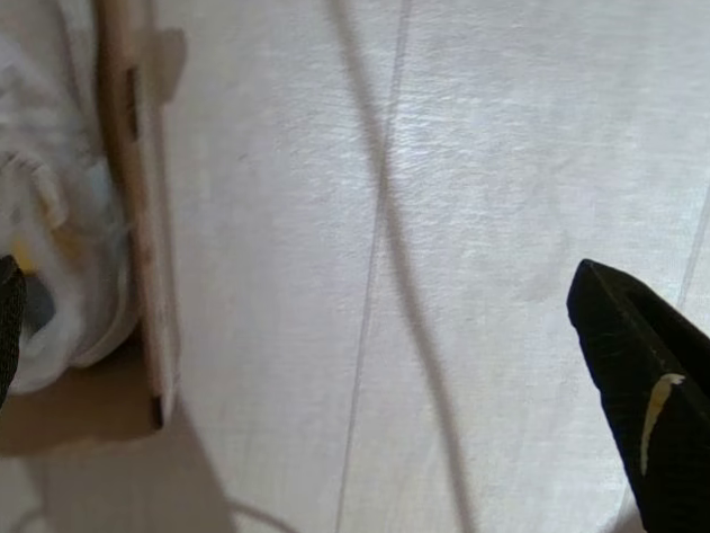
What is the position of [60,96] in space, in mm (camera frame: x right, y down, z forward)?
(-141, -82, 333)

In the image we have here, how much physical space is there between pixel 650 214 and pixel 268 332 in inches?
9.63

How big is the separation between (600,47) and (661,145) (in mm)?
71

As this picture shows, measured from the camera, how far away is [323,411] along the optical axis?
0.479 meters

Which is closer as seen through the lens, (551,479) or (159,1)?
(159,1)

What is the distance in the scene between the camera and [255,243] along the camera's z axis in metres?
0.438

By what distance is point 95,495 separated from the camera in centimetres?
47.5

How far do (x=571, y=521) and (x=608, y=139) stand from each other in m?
0.265

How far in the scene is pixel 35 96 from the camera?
324 mm

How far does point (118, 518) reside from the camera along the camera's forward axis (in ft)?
1.574

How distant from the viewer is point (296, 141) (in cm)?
42.4

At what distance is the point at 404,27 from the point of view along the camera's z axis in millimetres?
418

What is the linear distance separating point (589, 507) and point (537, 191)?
23.3 centimetres

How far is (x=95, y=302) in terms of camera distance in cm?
33.6

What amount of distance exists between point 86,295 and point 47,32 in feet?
0.419

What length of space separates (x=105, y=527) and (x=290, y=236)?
24.6 centimetres

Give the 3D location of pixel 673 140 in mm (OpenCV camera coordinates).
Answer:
(184, -73, 465)

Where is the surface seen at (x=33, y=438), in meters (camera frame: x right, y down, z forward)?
(-0.159, 0.085, 0.334)

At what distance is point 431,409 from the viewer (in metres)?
0.490
